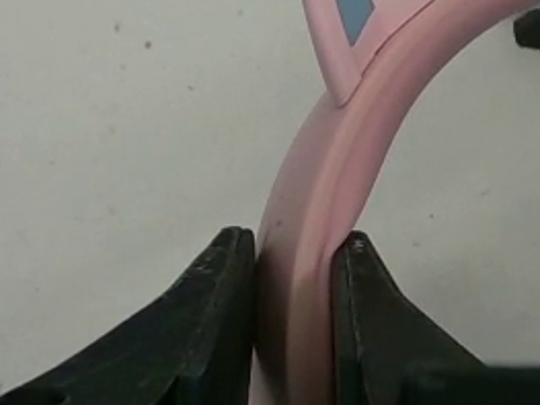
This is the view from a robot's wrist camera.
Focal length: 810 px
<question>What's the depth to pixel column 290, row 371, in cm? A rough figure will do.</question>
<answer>13 centimetres</answer>
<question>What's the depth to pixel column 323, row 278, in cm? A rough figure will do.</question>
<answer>13 centimetres</answer>
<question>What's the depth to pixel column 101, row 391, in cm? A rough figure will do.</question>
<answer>8 centimetres</answer>
